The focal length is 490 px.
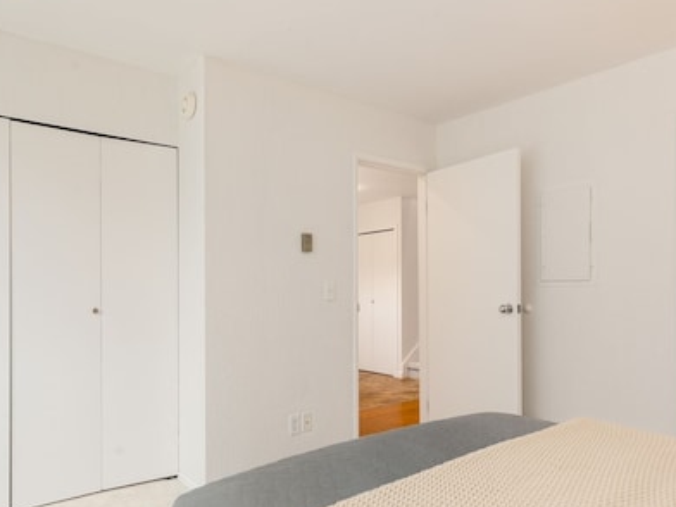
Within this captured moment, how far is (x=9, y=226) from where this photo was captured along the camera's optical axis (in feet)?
7.45

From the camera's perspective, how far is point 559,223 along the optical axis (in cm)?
329

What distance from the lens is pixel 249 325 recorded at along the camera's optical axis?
271 centimetres

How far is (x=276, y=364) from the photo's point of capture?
2800 mm

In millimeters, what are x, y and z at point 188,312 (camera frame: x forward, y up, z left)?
(2700, -343, 864)

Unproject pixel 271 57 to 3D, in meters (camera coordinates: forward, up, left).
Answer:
(2.73, 1.06, 0.38)

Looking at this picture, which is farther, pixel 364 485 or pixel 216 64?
pixel 216 64

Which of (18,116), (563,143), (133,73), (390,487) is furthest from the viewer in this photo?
(563,143)

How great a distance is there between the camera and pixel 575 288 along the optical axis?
10.5ft

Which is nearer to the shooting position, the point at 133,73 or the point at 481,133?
the point at 133,73

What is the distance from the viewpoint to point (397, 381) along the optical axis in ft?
19.2

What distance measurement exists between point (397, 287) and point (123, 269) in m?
4.07

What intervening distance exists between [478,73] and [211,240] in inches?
73.1

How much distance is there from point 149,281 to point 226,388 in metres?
0.77

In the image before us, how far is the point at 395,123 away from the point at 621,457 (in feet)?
9.00

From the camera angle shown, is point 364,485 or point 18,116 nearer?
point 364,485

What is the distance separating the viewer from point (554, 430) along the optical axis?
160 cm

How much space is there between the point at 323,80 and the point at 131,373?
2.07 meters

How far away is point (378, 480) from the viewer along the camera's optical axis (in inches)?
48.1

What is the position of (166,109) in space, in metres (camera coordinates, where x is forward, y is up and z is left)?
(2.87, 0.85, 1.03)

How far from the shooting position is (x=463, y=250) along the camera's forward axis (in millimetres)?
3521

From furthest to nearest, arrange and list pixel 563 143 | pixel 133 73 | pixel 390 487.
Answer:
pixel 563 143 > pixel 133 73 > pixel 390 487

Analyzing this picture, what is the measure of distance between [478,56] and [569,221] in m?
1.16
